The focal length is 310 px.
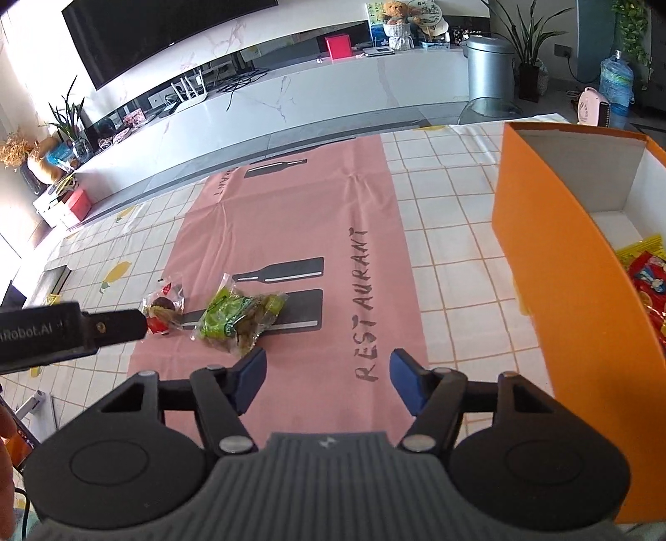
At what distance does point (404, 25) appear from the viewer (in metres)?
1.177

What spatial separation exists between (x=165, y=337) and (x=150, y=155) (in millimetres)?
1715

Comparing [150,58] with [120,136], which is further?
[120,136]

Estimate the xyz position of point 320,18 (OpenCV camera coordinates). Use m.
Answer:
(-0.046, -1.411, 1.236)

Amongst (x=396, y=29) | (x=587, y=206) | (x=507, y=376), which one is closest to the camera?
(x=507, y=376)

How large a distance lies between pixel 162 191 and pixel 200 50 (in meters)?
0.852

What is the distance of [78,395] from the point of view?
267 millimetres

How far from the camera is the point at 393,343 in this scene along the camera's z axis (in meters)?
0.238

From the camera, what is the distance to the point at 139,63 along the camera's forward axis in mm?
1201

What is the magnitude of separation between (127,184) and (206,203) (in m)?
1.727

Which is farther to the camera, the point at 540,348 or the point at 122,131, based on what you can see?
the point at 122,131

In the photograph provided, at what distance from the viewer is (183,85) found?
55.59 inches

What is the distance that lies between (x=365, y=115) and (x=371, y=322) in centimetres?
149.5

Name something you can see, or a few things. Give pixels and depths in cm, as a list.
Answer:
- orange box (562, 266): 16.2 cm

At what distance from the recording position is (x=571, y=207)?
142 mm

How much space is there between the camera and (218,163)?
1.453m

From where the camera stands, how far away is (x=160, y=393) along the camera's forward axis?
77 millimetres

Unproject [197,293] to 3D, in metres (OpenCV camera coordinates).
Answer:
(-0.143, 0.014, 0.320)
